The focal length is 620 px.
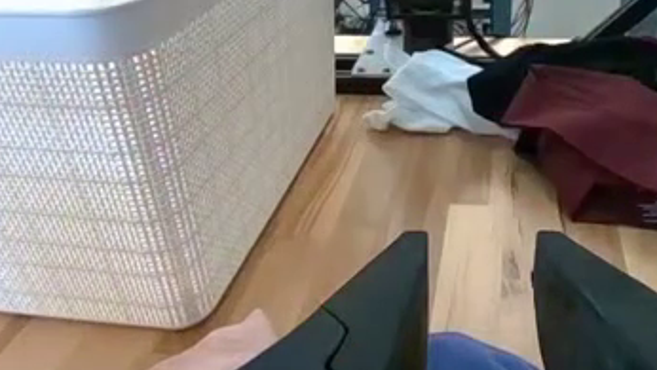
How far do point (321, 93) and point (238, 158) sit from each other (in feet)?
0.645

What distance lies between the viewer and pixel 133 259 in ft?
1.251

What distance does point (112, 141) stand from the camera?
327mm

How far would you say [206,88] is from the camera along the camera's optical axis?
0.369m

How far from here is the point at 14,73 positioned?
0.316 meters

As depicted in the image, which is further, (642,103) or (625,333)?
(642,103)

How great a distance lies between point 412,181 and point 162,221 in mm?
242

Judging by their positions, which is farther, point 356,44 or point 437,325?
point 356,44

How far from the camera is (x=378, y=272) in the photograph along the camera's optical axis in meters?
0.087

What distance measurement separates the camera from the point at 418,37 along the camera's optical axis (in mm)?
634

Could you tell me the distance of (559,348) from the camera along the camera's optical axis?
8.7 centimetres

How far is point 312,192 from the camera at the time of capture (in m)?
0.541

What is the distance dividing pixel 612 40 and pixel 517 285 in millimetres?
268

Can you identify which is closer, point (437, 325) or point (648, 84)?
point (437, 325)

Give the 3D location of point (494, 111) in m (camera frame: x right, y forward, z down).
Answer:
(0.158, 0.566, -0.070)

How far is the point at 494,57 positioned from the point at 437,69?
0.101 m

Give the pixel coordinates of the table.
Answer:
(390,230)

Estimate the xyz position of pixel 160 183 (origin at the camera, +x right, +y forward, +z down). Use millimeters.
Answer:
(-88, 348, -2)
